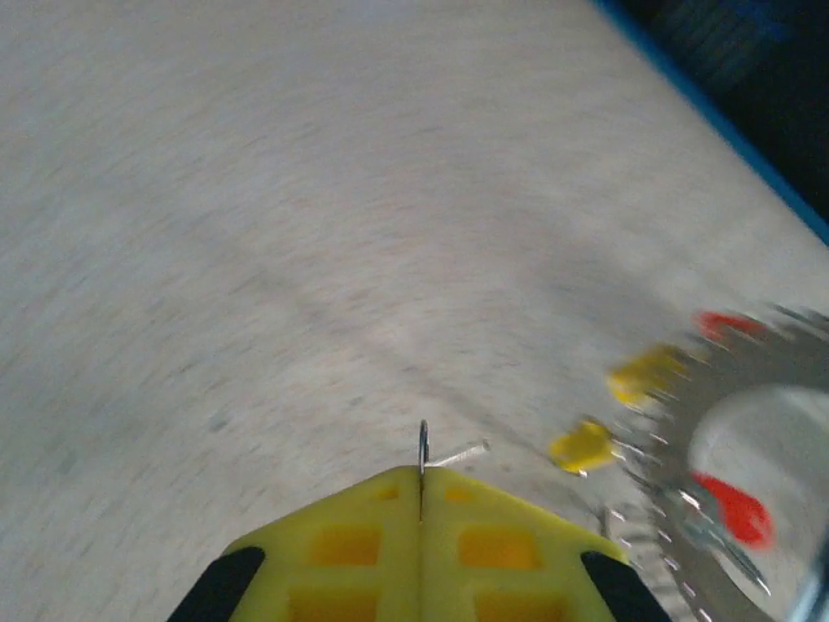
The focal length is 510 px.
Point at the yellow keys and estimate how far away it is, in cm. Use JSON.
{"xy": [582, 446], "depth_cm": 28.1}
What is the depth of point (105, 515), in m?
0.215
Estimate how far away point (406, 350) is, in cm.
30.8
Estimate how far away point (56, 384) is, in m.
0.232
